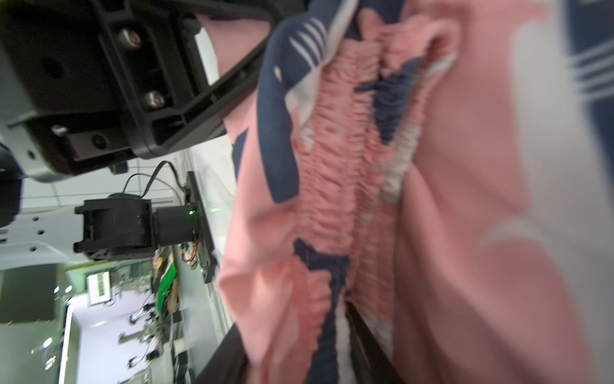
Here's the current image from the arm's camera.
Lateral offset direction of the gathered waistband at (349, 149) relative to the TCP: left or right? right
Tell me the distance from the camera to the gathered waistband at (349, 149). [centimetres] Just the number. 7
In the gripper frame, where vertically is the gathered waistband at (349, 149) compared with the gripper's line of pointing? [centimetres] 7 up
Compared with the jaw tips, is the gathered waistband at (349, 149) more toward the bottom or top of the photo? top
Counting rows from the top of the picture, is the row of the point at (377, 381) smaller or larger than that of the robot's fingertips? larger
